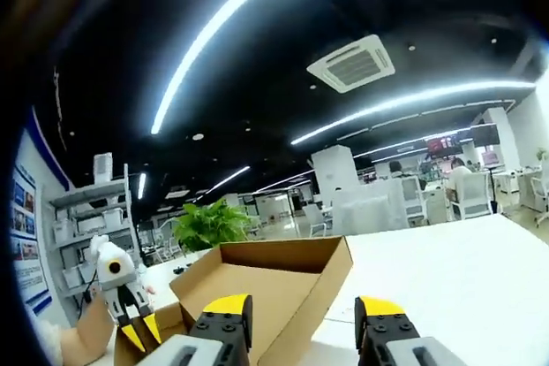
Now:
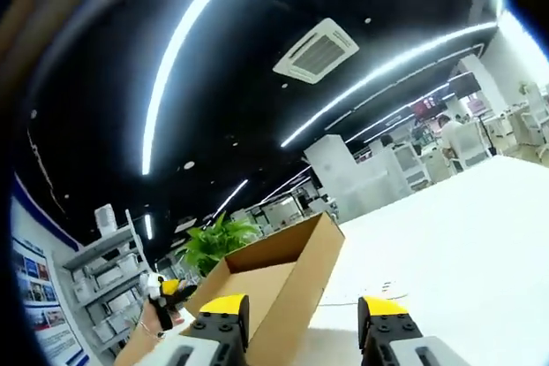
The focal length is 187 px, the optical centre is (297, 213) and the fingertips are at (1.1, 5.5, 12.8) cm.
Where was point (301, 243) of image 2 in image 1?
[310, 259]
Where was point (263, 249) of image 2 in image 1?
[265, 251]
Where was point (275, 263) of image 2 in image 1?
[277, 267]
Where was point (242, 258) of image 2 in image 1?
[239, 252]
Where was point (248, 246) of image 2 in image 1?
[248, 242]
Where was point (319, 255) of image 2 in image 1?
[329, 277]
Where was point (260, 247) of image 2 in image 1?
[262, 249]
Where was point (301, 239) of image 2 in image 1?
[310, 254]
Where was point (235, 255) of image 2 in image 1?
[232, 246]
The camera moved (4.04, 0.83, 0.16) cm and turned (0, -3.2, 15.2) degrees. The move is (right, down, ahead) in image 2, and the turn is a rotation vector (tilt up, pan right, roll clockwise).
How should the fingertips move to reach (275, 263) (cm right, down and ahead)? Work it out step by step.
In image 1: (277, 267)
Lens distortion: small
Corrected for the turn = (277, 267) rotated by (0, 3.2, -15.2) degrees = (302, 269)
Disparity in x = 302 − 275 = 27 px
Pixels from centre = 302 − 297 = 5 px
Depth = (focal length × move right − pixels from centre × move ahead) ÷ disparity = (187 × 4.04 − 5 × 0.16) ÷ 27 = (755.48 − 0.8) ÷ 27 = 754.68 ÷ 27 = 28.0 cm
Right of the camera ≈ -3.4 cm
Down from the camera ≈ 7.6 cm
Offset = (right, down, depth) − fingertips = (-3.4, 7.6, 28.0) − (1.1, 5.5, 12.8) = (-4.5, 2.1, 15.2) cm
Is that point where the fingertips would close? no
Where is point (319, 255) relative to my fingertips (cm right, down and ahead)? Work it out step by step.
In image 1: (329, 277)
Lens distortion: too large to triangulate
Estimated depth ≈ 16.0 cm
Right of the camera = (x − centre x) × depth ÷ focal length = (319 − 297) × 16.0 ÷ 187 = 1.9 cm
Down from the camera = (y − centre y) × depth ÷ focal length = (255 − 213) × 16.0 ÷ 187 = 3.6 cm
Offset = (right, down, depth) − fingertips = (1.9, 3.6, 16.0) − (1.1, 5.5, 12.8) = (0.8, -1.9, 3.2) cm
Is that point where the fingertips would close? no
